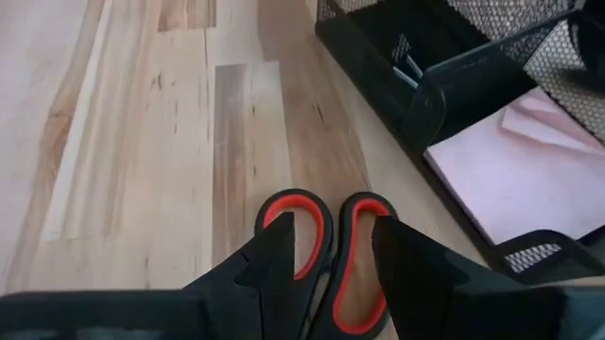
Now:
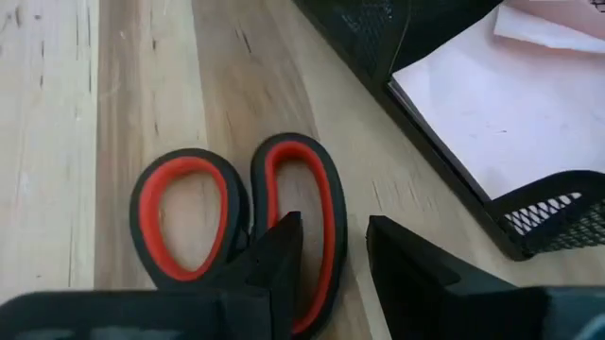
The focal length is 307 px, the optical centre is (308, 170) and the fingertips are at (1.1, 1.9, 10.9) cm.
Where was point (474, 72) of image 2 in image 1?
[487, 152]
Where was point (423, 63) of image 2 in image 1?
[451, 143]
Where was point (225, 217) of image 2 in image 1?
[320, 243]
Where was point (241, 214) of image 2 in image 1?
[330, 244]
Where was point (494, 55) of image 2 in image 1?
[501, 142]
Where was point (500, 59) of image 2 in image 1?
[505, 146]
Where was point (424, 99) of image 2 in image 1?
[451, 168]
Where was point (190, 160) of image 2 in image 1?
[297, 197]
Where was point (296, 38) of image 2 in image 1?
[356, 113]
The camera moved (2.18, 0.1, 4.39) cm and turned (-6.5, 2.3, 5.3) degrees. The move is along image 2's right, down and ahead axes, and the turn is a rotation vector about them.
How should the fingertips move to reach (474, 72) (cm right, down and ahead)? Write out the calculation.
Same point in image 1: (487, 152)
Lens distortion: small
Corrected for the turn = (487, 152) rotated by (6.5, -2.3, -5.3) degrees = (470, 102)
Disparity in y = 102 - 72 = 30 px
Pixels from centre = 102 - 170 = -68 px
Depth = (focal length · move down - pixels from centre · move ahead) / disparity = (307 · 0.1 - (-68) · 4.39) / 30 = (30.7 - (-298.52)) / 30 = 329.22 / 30 = 11.0 cm
Right of the camera = (x - centre x) · depth / focal length = (474 - 308) · 11.0 / 307 = 5.9 cm
Down from the camera = (y - centre y) · depth / focal length = (72 - 170) · 11.0 / 307 = -3.5 cm
Offset = (right, down, depth) - fingertips = (5.9, -3.5, 11.0) - (1.1, 1.9, 10.9) = (4.8, -5.4, 0.1) cm
If I closed now, would that point be between the fingertips? no
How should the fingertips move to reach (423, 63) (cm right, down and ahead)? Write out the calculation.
Same point in image 1: (451, 143)
Lens distortion: small
Corrected for the turn = (451, 143) rotated by (6.5, -2.3, -5.3) degrees = (434, 96)
Disparity in y = 96 - 63 = 33 px
Pixels from centre = 96 - 170 = -74 px
Depth = (focal length · move down - pixels from centre · move ahead) / disparity = (307 · 0.1 - (-74) · 4.39) / 33 = (30.7 - (-324.86)) / 33 = 355.56 / 33 = 10.8 cm
Right of the camera = (x - centre x) · depth / focal length = (423 - 308) · 10.8 / 307 = 4.0 cm
Down from the camera = (y - centre y) · depth / focal length = (63 - 170) · 10.8 / 307 = -3.8 cm
Offset = (right, down, depth) - fingertips = (4.0, -3.8, 10.8) - (1.1, 1.9, 10.9) = (2.9, -5.7, -0.1) cm
If I closed now, would that point be between the fingertips? no
